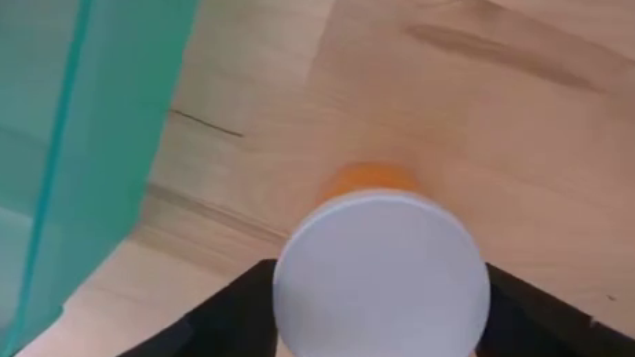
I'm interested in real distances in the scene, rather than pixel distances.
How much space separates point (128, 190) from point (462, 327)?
0.360 ft

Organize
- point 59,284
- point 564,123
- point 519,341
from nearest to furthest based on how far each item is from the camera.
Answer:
point 519,341
point 59,284
point 564,123

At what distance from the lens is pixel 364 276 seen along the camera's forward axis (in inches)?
3.40

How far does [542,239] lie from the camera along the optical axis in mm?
150

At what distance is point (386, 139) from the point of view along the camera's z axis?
0.489ft

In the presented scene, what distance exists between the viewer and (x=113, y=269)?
16.6 cm

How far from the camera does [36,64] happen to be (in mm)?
154

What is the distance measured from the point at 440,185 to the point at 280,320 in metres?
0.083

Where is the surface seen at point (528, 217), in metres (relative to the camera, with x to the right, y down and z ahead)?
(0.072, 0.013, 0.149)

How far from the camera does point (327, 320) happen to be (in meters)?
0.088

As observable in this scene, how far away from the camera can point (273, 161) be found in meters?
0.154

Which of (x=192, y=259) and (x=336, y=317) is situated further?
(x=192, y=259)

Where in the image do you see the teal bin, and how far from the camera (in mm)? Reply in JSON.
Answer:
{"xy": [33, 133], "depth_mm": 159}

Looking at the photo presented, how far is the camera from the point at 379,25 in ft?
0.468

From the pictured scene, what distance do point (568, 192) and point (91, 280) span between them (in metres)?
0.174

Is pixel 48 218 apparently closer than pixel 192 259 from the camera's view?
Yes

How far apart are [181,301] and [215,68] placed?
0.281ft

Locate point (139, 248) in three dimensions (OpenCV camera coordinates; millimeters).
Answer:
(-65, 26, 164)
